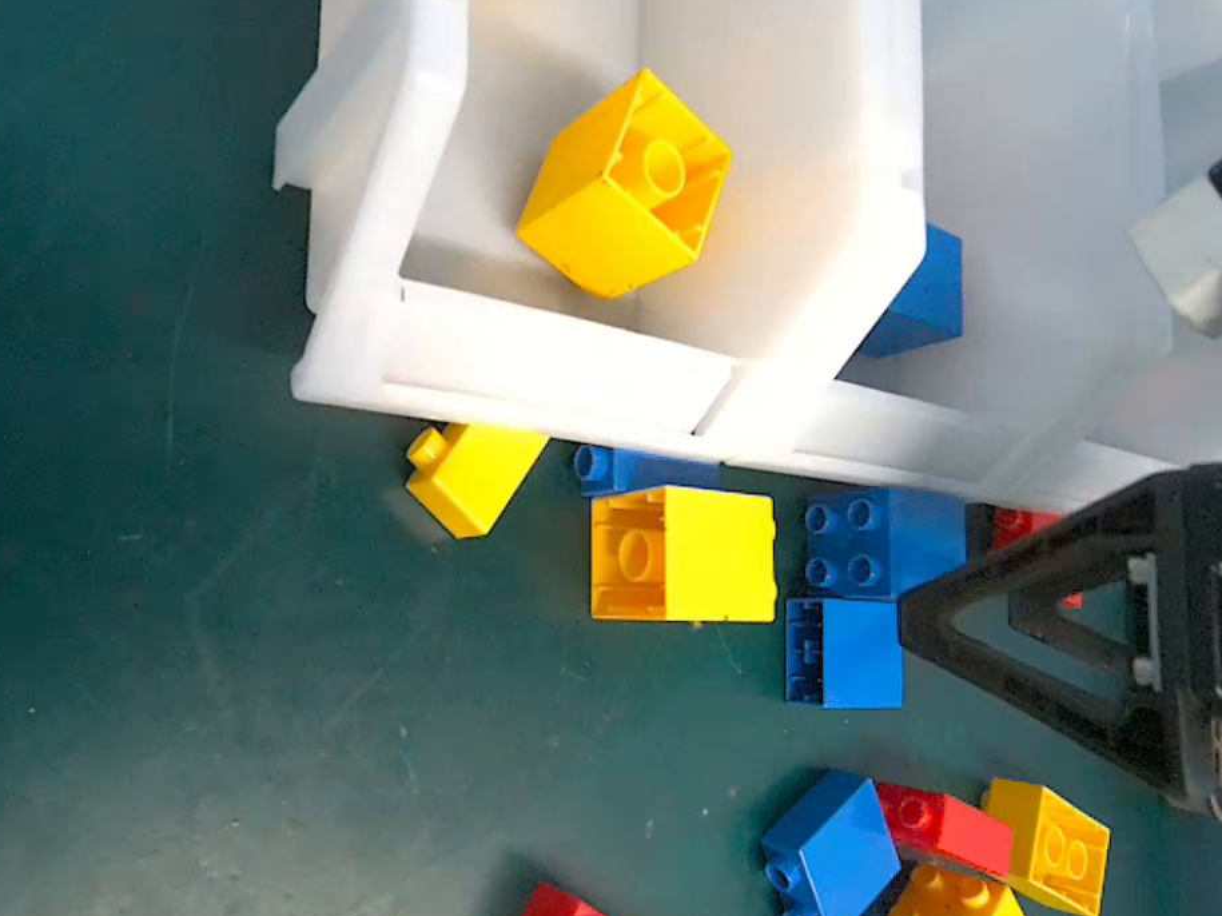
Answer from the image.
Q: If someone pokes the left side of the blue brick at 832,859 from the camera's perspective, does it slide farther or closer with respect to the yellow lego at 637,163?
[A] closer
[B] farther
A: [B] farther
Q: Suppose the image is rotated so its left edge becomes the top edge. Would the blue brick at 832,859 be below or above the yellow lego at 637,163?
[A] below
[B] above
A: [A] below
